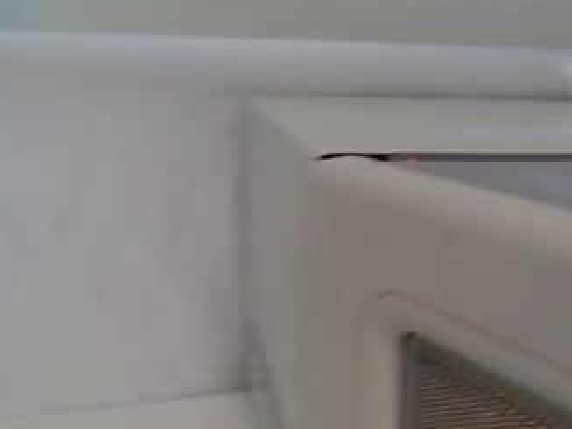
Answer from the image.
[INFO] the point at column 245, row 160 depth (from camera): 0.557m.
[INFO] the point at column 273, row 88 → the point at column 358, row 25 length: 0.158m.
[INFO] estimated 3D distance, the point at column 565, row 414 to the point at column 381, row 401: 0.089m.
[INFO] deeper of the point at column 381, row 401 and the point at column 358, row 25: The point at column 358, row 25.
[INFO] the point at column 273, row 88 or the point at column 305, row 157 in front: The point at column 305, row 157.
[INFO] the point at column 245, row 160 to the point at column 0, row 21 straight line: 0.231m.
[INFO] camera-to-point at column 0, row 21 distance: 0.608m.
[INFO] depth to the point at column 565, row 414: 0.192m.
